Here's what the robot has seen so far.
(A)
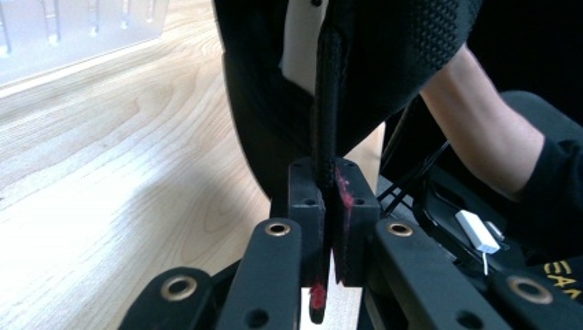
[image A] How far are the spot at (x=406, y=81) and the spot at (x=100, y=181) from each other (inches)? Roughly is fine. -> 8 inches
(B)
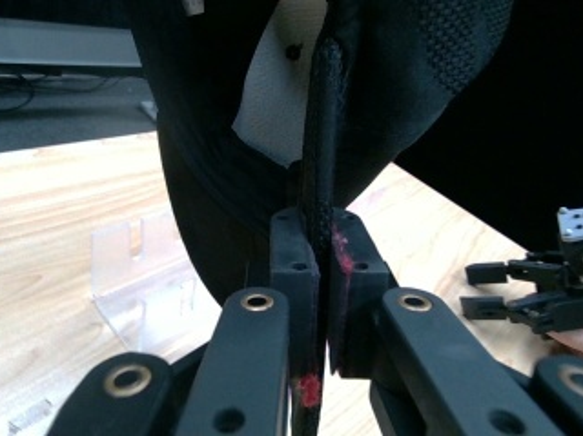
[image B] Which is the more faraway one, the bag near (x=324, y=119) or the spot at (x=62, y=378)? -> the spot at (x=62, y=378)
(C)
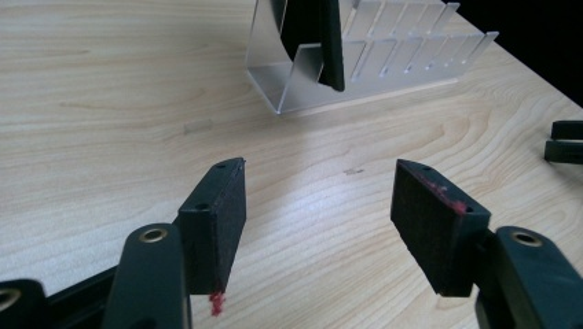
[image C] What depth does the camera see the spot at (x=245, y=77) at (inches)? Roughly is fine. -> 11 inches
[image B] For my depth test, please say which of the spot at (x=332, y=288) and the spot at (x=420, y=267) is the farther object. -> the spot at (x=420, y=267)
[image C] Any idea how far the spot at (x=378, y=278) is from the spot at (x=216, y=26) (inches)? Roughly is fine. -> 11 inches
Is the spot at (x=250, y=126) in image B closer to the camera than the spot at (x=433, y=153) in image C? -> yes
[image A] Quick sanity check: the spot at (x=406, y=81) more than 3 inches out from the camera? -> yes
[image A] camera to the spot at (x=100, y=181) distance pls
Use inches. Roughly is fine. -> 8 inches
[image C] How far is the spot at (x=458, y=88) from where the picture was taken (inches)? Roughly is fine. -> 15 inches
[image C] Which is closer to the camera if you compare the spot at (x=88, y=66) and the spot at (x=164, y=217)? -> the spot at (x=164, y=217)
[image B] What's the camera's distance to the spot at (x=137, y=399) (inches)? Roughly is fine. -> 2 inches
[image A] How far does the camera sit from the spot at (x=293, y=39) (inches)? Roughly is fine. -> 4 inches
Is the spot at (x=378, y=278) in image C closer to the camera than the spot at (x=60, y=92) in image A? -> yes
